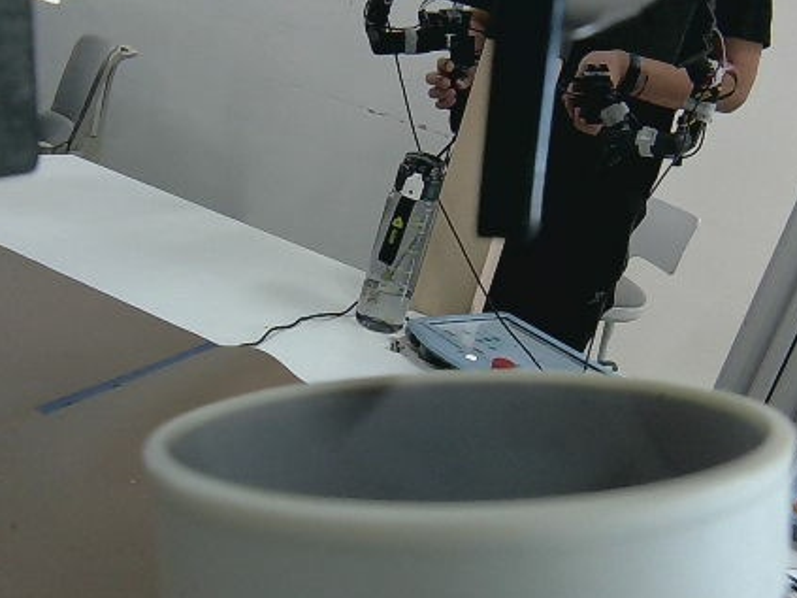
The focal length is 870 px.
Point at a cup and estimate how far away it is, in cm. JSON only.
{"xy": [449, 583], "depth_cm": 8.8}
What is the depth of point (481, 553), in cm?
8.7
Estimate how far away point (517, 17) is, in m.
0.14
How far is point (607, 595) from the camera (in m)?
0.09
